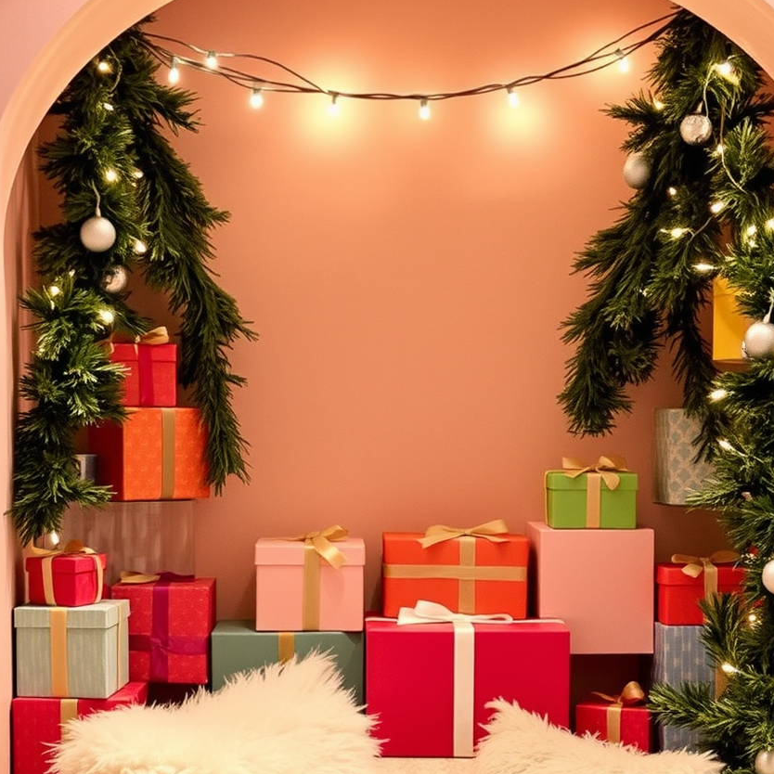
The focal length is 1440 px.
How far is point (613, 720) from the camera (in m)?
3.49
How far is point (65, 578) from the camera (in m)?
3.14
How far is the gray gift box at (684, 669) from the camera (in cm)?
350.0
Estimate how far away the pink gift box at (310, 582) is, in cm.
351.4
